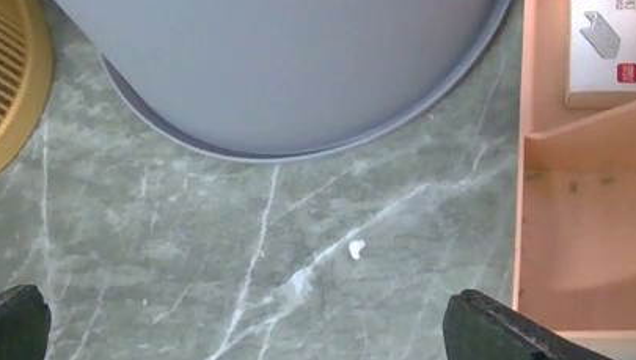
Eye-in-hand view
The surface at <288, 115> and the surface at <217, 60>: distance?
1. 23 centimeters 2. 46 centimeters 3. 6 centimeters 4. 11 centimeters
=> 3. 6 centimeters
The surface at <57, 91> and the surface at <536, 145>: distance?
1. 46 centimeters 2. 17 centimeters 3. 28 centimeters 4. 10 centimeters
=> 3. 28 centimeters
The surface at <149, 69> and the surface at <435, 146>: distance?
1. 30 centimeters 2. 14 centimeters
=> 2. 14 centimeters
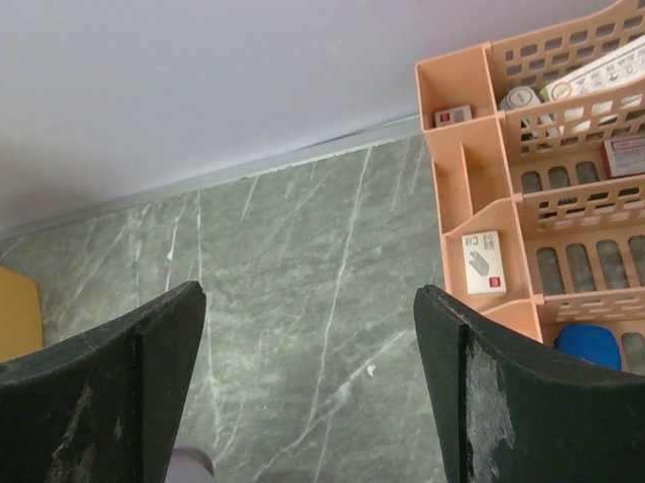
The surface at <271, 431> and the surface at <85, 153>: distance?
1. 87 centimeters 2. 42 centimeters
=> 2. 42 centimeters
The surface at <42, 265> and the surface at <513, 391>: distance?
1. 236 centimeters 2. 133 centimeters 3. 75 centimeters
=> 3. 75 centimeters
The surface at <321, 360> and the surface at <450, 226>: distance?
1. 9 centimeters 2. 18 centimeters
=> 2. 18 centimeters
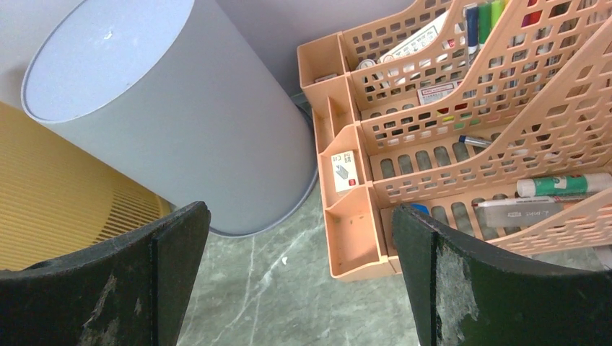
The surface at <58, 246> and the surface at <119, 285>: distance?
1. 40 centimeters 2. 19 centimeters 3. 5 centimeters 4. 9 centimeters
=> 1. 40 centimeters
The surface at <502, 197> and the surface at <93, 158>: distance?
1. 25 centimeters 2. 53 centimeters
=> 2. 53 centimeters
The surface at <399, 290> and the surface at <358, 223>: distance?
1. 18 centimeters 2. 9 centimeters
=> 2. 9 centimeters
